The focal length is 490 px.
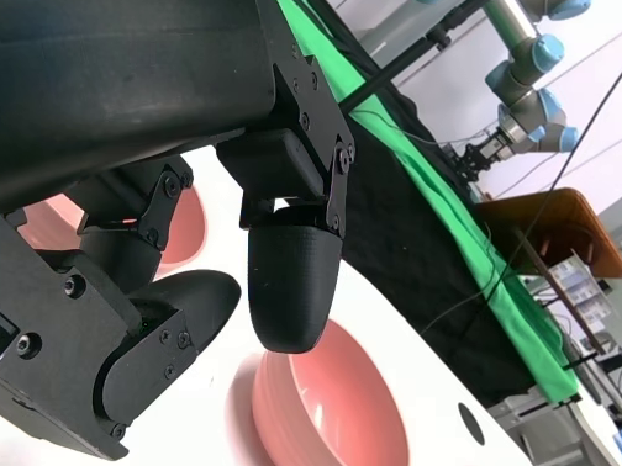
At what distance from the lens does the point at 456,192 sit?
1.209 m

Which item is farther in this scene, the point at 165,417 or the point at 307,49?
the point at 307,49

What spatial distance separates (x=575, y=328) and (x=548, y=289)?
0.110 m

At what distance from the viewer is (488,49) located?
1922 mm

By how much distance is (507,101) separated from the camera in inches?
49.92

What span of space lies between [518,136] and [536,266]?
36.8 centimetres

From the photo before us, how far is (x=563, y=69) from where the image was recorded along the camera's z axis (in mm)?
2052

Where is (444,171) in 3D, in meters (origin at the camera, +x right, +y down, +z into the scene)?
(0.328, -0.150, 1.226)

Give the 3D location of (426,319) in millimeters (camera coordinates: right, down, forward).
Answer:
(232, 177, 1002)

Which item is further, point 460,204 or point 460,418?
point 460,204

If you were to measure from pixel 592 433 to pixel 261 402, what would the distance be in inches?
44.09

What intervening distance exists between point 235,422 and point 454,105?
194.9 centimetres

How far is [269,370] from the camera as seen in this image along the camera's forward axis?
0.962 ft

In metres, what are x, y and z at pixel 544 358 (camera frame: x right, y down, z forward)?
(0.472, 0.254, 1.007)

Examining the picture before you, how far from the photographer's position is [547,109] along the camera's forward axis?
1.244 m

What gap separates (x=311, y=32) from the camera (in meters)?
0.911

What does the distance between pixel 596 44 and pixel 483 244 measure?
1.467 m

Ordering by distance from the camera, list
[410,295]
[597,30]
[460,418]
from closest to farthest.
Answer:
[460,418]
[410,295]
[597,30]

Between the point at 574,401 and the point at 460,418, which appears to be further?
the point at 574,401

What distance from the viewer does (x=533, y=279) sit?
1.198 metres

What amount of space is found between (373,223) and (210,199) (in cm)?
53.2

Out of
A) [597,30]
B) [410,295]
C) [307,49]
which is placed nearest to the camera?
[307,49]

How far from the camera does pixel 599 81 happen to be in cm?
204.9
